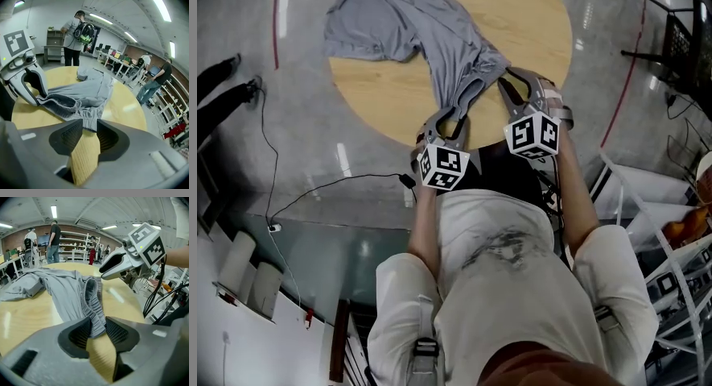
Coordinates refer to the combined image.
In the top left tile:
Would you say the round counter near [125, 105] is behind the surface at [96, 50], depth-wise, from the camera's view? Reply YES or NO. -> NO
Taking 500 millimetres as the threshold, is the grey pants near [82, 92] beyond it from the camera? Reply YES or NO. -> NO
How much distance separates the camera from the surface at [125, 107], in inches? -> ~9.0 inches
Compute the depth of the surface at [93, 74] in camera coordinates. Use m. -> ~0.349 metres
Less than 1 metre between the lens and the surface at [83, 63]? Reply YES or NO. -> NO
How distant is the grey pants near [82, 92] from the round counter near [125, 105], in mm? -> ~195 millimetres
